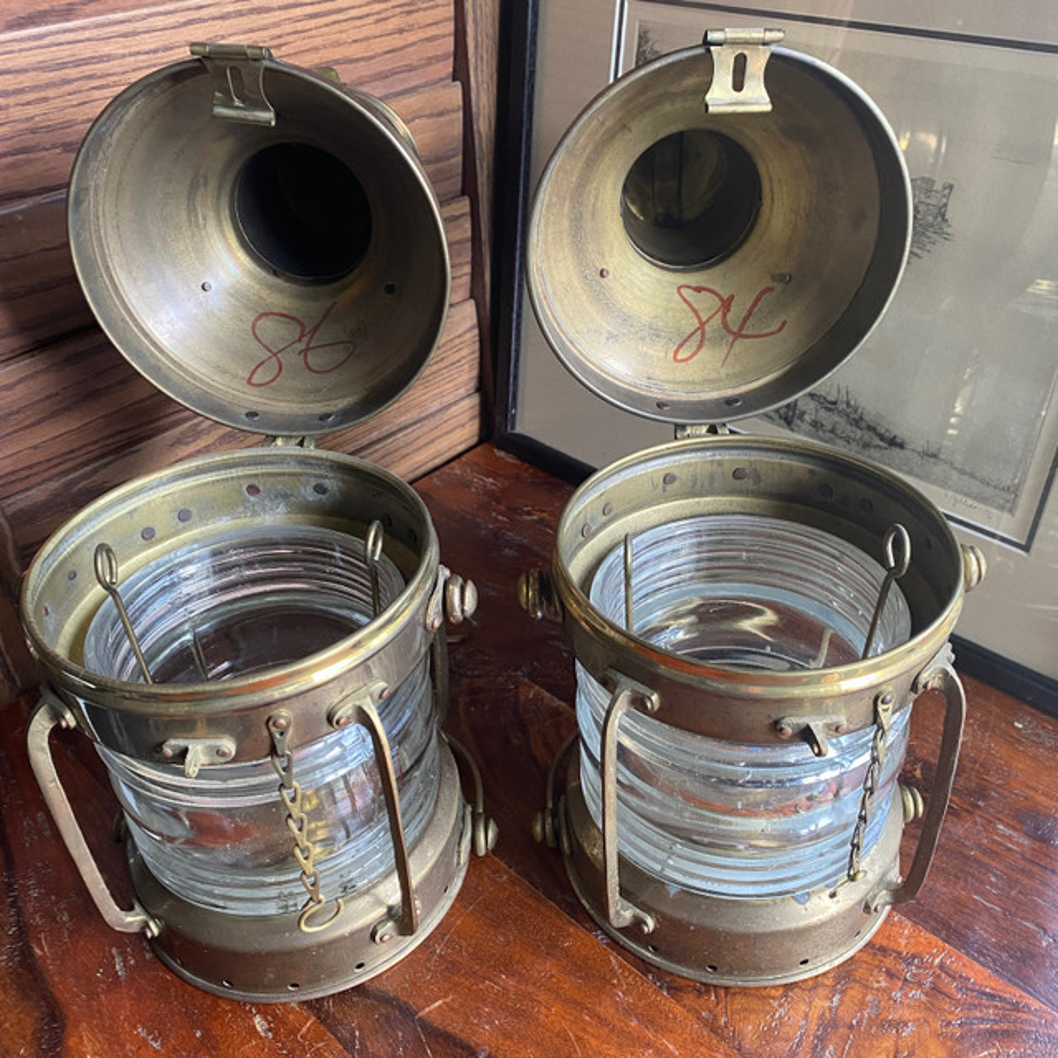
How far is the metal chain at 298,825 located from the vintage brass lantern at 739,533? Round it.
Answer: approximately 28 centimetres
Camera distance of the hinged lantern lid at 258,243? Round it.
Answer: approximately 82 centimetres
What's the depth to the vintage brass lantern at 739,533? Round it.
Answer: approximately 81 centimetres
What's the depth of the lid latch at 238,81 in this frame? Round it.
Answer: approximately 71 centimetres
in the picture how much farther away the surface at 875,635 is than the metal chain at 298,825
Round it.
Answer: approximately 10 centimetres
